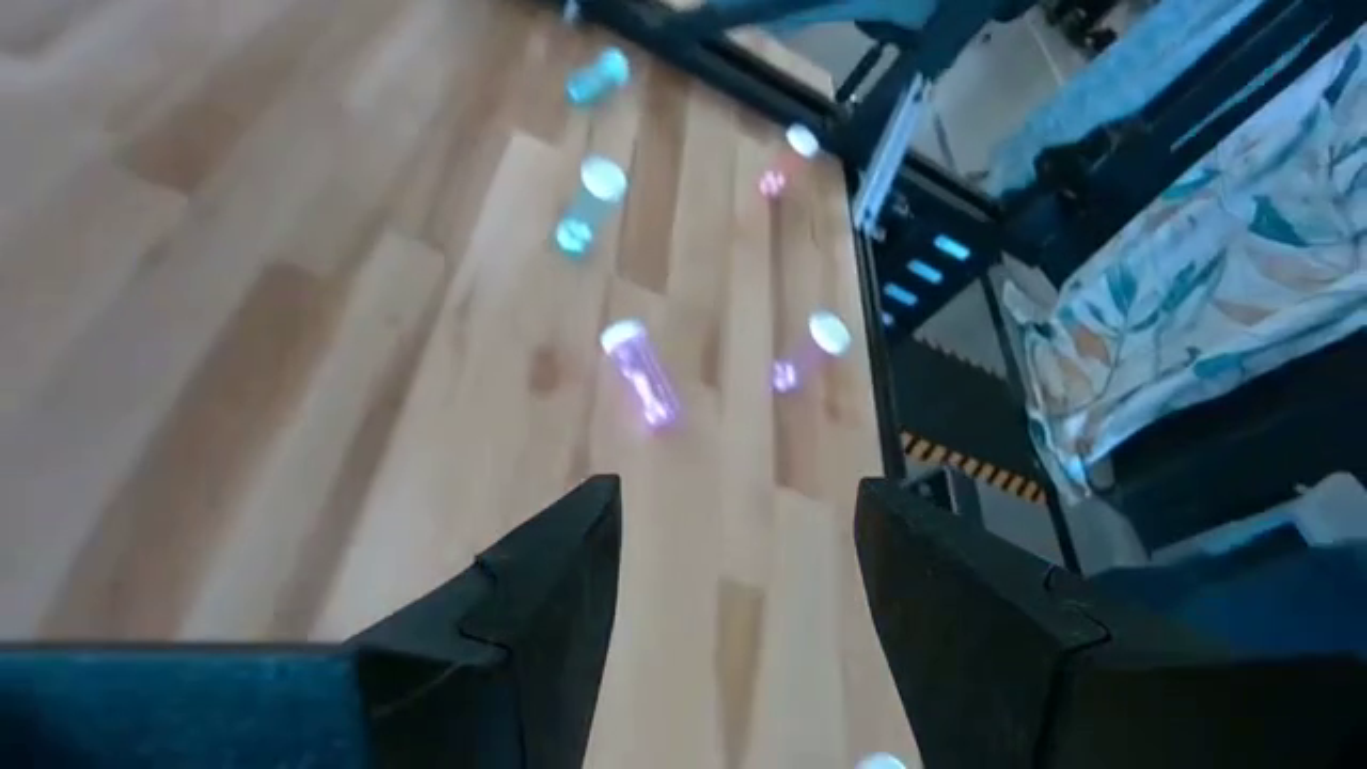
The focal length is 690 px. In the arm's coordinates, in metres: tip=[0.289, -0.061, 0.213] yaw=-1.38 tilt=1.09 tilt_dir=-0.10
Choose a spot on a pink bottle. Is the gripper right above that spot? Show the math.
Pink bottle: pixel (643, 379)
Going straight down, the gripper lands at: (435, 759)
Offset right in the picture ≈ 0.079 m
Offset up in the picture ≈ 0.219 m
Picture right, in the arm's axes = (cos(yaw), sin(yaw)) = (cos(-1.38), sin(-1.38)) = (0.190, -0.982)
Picture up, in the arm's axes = (-sin(yaw), cos(yaw)) = (0.982, 0.190)
Move = offset right × picture right + offset up × picture up = 0.079 × (0.190, -0.982) + 0.219 × (0.982, 0.190) = (0.230, -0.036) m
New position = tip + move = (0.289, -0.061) + (0.230, -0.036) = (0.519, -0.097) m
Distance to move = √(0.230² + (-0.036)²) = 0.233 m
Lined up (within 0.02 m)? 0.233 ≥ 0.02, so no
